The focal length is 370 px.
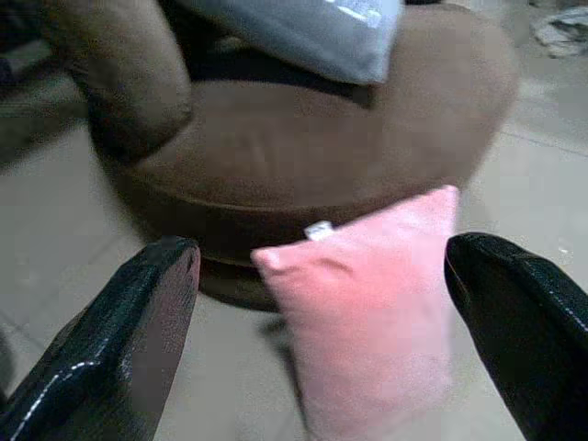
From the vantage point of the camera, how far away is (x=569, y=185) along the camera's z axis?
96.7cm

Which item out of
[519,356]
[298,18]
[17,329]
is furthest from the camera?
[17,329]

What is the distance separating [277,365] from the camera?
2.318ft

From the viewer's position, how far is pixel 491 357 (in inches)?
3.39

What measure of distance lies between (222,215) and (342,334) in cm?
22.2

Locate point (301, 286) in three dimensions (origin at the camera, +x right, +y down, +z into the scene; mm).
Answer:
(13, 86, 457)

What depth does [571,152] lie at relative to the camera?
1049mm

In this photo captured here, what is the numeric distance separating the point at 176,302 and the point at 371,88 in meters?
0.53

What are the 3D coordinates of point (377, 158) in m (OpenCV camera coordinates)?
(0.116, -0.077, 0.504)

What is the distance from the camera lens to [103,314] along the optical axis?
65 millimetres

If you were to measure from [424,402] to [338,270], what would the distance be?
0.29 meters

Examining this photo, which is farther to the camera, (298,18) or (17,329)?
(17,329)

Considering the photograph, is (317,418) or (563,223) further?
(563,223)

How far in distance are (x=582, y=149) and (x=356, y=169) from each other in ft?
3.06

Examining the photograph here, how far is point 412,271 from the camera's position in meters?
0.47

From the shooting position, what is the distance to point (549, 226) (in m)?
0.89

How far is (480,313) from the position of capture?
0.292 feet

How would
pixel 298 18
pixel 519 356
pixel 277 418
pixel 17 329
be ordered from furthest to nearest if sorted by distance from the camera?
pixel 17 329, pixel 277 418, pixel 298 18, pixel 519 356

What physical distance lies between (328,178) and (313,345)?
0.22m

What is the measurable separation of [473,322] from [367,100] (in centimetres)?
48.6

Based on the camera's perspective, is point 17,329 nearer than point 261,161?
No

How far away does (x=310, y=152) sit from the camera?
50.1cm

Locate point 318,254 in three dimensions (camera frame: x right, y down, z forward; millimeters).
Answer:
(34, 48, 457)
